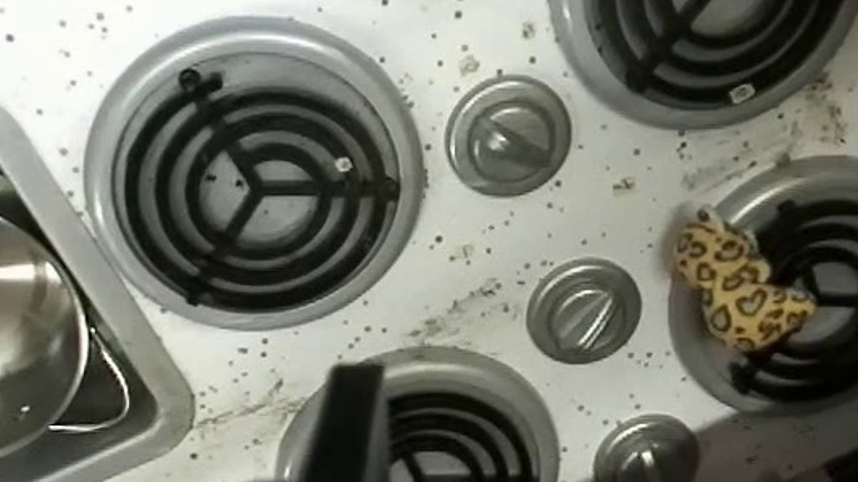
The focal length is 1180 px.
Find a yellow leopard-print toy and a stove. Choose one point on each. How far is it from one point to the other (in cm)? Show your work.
Yellow leopard-print toy: pixel (758, 313), depth: about 49.4 cm
Stove: pixel (257, 160), depth: about 47.3 cm
Difference across the image: about 21.4 cm
Depth difference = 49.4 - 47.3 = 2.1 cm
Total distance = sqrt(difference across the image^2 + depth difference^2) = sqrt(21.4^2 + 2.1^2) = 21.5 cm
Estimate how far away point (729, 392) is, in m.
0.574
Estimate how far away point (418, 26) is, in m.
0.473
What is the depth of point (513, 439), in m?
0.553
